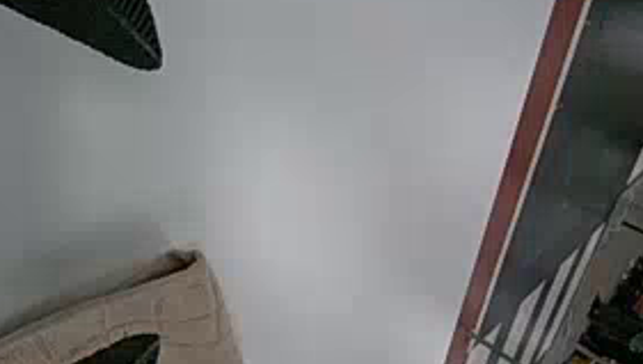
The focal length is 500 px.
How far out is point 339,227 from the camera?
408 millimetres

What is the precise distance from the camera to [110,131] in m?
0.24

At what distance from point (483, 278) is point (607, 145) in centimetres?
208.6

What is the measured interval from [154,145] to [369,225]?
8.94 inches

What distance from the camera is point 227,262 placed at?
33.3cm

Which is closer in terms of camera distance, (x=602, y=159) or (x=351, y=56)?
(x=351, y=56)

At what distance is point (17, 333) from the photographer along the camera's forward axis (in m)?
0.24

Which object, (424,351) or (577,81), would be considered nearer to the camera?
(424,351)

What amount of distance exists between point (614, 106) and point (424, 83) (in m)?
4.36

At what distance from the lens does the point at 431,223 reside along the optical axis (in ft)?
1.72

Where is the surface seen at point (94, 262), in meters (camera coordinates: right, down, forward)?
(-0.116, 0.042, 0.263)

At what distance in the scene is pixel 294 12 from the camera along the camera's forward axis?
0.29 m

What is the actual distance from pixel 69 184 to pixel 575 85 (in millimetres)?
3413

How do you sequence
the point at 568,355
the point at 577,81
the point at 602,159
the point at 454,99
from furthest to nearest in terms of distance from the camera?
the point at 568,355 > the point at 602,159 > the point at 577,81 > the point at 454,99

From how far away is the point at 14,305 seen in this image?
243mm

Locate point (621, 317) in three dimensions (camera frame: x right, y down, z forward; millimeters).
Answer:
(4891, 2202, 7590)

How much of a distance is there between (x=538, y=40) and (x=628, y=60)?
3953 millimetres

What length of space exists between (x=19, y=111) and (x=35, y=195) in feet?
0.13

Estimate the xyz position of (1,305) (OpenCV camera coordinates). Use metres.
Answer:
(-0.148, 0.058, 0.238)

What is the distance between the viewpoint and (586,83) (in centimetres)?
323.8

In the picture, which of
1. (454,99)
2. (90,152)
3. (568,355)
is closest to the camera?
(90,152)

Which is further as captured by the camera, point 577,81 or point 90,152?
point 577,81

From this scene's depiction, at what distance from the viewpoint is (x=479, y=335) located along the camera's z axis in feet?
12.83
